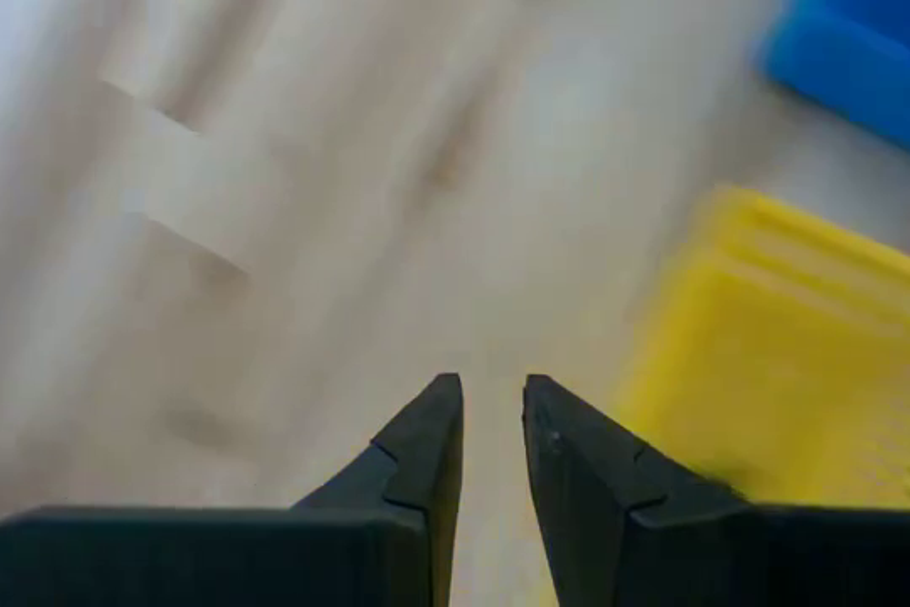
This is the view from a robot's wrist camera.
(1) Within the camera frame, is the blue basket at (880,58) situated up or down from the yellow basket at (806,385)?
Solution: up
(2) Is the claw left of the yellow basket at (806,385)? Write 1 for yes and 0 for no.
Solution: 1
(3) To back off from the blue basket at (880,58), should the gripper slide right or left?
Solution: left
